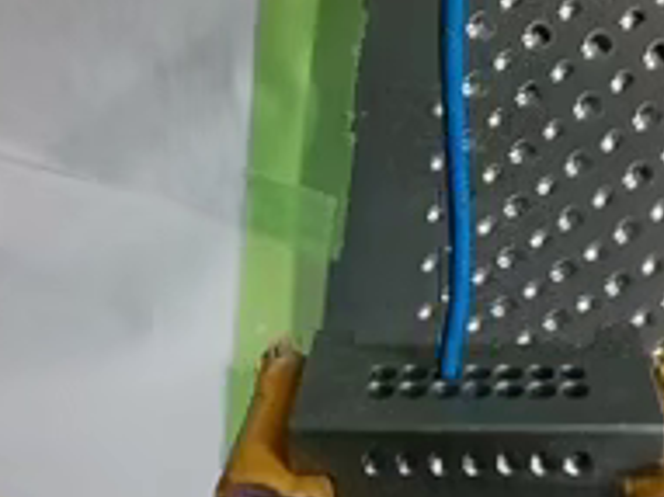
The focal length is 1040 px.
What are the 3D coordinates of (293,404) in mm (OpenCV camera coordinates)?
(-5, 19, 128)

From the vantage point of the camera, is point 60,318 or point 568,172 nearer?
point 568,172

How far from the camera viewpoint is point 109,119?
44.3 centimetres

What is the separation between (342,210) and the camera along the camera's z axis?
39.5 centimetres

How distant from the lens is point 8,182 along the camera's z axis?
49.0 cm

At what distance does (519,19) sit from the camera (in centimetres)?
33.4

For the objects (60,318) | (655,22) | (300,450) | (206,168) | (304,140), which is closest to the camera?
(300,450)

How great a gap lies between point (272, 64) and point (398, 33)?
5.3cm

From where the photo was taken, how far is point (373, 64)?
366 mm

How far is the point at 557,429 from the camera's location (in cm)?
11.2

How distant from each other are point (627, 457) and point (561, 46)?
0.239m

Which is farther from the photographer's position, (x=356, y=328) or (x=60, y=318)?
(x=60, y=318)

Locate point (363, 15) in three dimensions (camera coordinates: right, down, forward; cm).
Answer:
(1.1, -8.0, 36.1)

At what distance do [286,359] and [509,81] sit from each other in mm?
229

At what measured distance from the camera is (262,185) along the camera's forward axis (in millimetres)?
408

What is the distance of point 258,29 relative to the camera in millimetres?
383

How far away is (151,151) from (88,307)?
91mm

